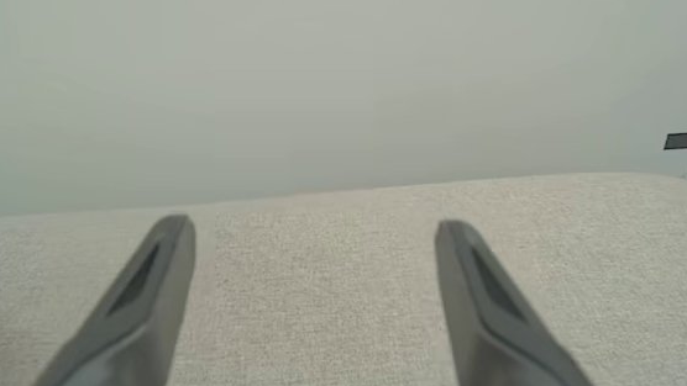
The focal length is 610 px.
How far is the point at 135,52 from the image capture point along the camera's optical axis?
61.4 cm

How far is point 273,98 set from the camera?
25.52 inches

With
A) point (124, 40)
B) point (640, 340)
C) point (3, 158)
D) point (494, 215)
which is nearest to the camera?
point (640, 340)

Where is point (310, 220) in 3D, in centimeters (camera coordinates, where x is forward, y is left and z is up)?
(44.9, 2.4, -2.0)

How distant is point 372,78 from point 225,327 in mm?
373

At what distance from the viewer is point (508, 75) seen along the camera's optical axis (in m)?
0.648

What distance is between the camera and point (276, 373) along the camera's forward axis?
0.311 metres

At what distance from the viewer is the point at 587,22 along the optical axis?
0.623 metres

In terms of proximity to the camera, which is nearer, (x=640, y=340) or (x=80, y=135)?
(x=640, y=340)

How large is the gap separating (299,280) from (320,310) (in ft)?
0.107

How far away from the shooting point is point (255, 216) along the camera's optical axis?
0.455m

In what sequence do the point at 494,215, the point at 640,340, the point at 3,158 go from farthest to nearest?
the point at 3,158 > the point at 494,215 > the point at 640,340

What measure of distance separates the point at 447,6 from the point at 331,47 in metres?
0.121

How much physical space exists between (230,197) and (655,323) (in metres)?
0.476

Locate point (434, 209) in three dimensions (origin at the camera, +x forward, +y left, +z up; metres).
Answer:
(0.460, -0.067, -0.012)

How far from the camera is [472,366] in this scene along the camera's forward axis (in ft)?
0.287

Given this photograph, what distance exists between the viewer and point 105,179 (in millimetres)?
692

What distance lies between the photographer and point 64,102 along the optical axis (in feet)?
2.103

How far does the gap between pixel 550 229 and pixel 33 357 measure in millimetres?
334

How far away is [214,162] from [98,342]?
24.52 inches

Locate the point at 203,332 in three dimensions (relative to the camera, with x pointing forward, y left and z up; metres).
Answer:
(0.336, 0.078, -0.078)

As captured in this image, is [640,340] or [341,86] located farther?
[341,86]
